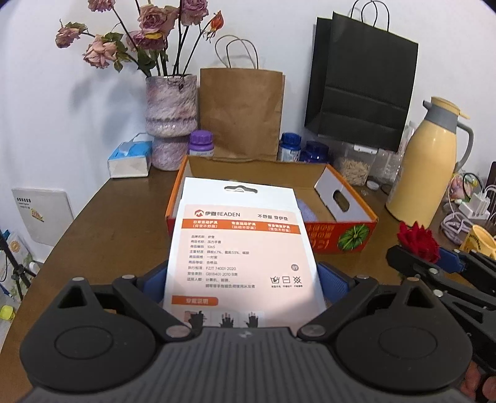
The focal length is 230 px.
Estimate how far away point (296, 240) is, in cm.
15.4
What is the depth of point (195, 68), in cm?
53.4
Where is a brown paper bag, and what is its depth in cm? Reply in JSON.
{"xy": [241, 111], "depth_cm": 53.5}
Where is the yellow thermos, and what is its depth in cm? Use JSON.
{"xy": [425, 174], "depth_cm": 40.5}
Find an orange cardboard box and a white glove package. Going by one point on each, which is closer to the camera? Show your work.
Orange cardboard box: at (346, 236), depth ≈ 34.8 cm
White glove package: at (241, 247), depth ≈ 14.2 cm
Compare the depths: 14.2 < 34.8
Answer: white glove package
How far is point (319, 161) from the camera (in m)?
0.61
